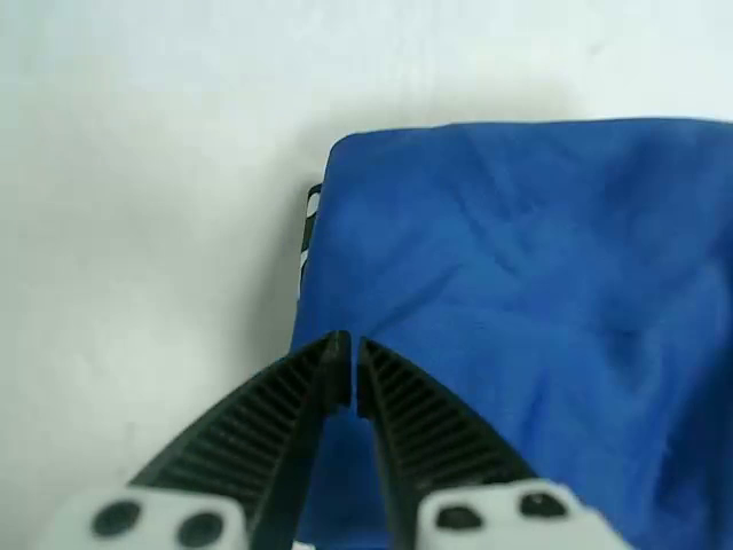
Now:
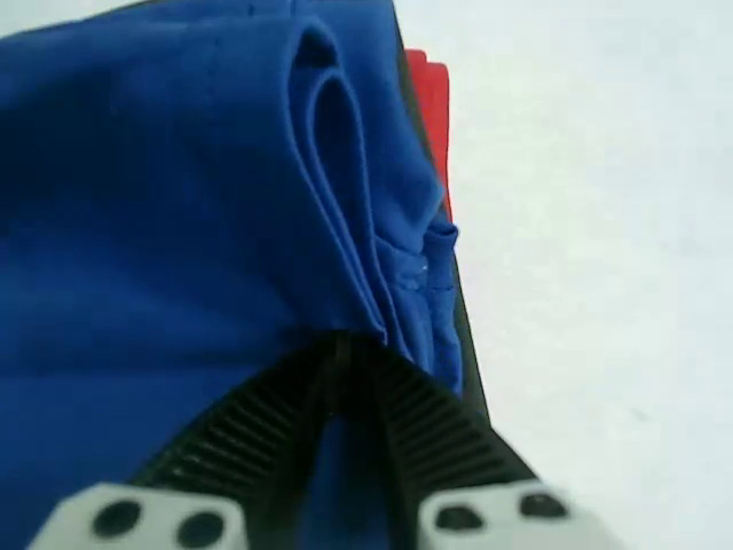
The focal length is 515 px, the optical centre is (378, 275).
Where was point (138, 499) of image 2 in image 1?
on the gripper
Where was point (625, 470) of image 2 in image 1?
out of view
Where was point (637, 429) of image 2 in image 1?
out of view
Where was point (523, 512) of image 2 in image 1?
on the gripper
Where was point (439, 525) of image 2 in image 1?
on the gripper
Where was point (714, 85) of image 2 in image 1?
out of view
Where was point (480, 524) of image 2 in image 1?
on the gripper
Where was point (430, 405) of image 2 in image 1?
on the gripper
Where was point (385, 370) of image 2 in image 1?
on the gripper
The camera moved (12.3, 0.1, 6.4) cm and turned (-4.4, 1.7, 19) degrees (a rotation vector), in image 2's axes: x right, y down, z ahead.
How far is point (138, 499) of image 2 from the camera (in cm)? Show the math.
In image 1: it moves with the camera, so can't triangulate
Estimated depth: about 7.5 cm
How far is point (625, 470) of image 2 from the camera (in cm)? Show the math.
In image 1: out of view, so can't triangulate
Estimated depth: about 19.4 cm
